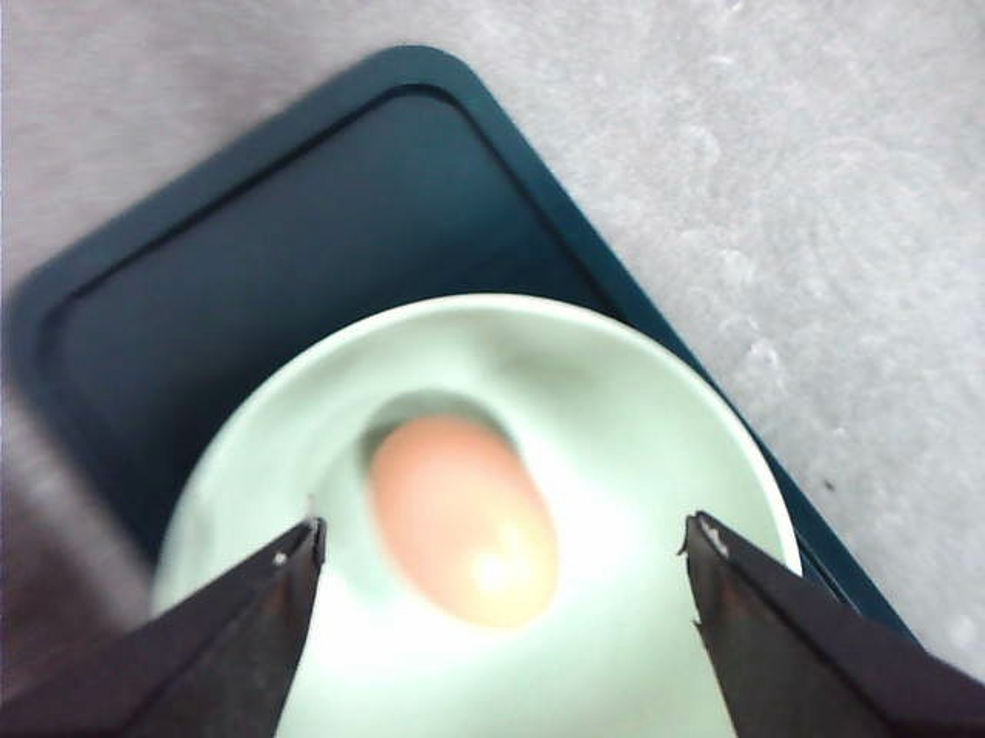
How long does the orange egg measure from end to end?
61 millimeters
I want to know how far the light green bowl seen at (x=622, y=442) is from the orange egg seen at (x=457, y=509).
48 millimeters
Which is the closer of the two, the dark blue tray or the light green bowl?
the light green bowl
